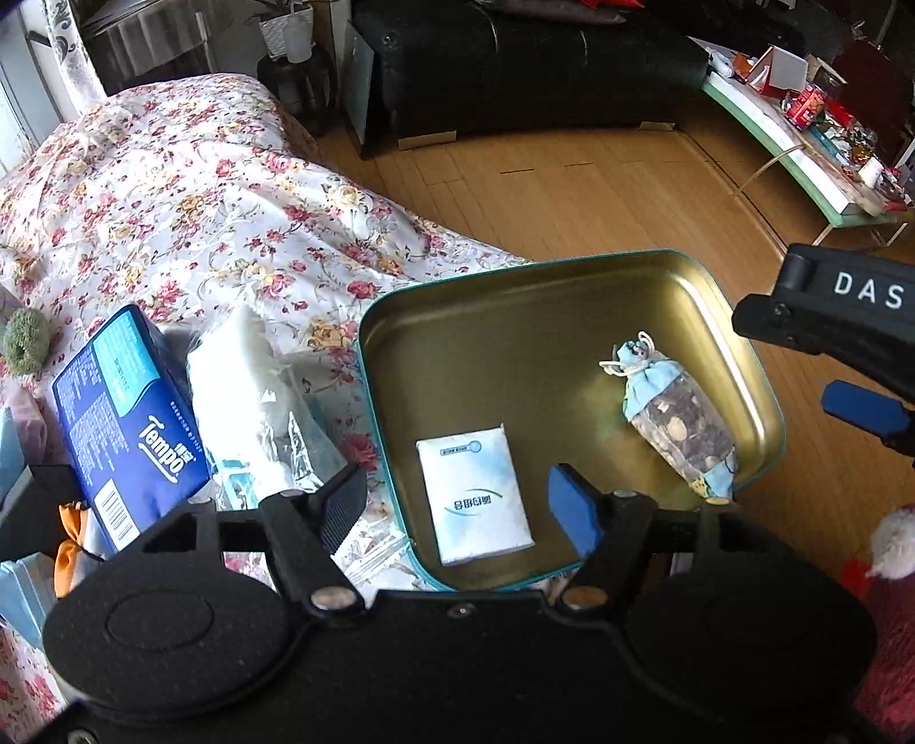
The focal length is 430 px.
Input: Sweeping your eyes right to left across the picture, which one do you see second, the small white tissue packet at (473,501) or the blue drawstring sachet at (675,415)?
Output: The small white tissue packet
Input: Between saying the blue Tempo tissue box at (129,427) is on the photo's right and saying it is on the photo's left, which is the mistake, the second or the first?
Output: The first
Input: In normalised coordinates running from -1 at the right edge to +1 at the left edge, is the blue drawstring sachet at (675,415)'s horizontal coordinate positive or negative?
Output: Negative
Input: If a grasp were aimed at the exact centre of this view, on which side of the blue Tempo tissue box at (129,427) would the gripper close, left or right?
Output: Right
